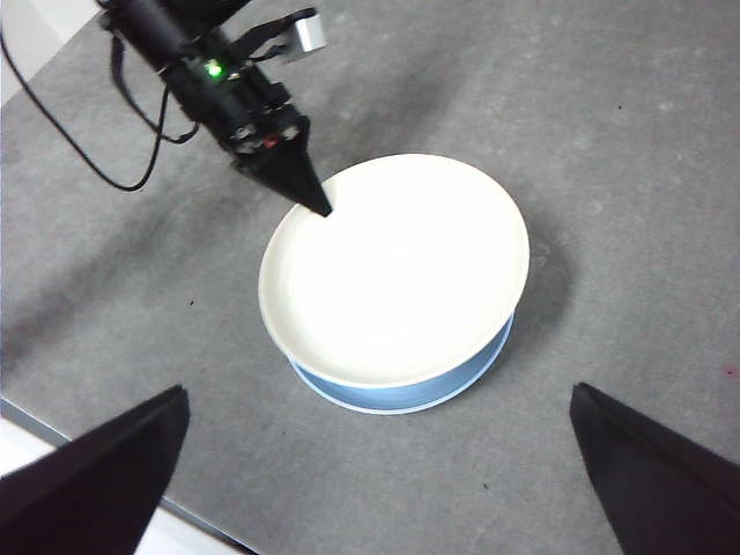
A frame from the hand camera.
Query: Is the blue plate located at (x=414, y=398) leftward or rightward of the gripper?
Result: right
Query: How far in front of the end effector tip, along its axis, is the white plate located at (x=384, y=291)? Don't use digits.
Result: two hundred sixty-five millimetres
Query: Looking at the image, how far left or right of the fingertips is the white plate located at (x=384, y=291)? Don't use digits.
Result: right four millimetres
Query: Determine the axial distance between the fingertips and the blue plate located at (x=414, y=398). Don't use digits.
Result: two hundred sixteen millimetres
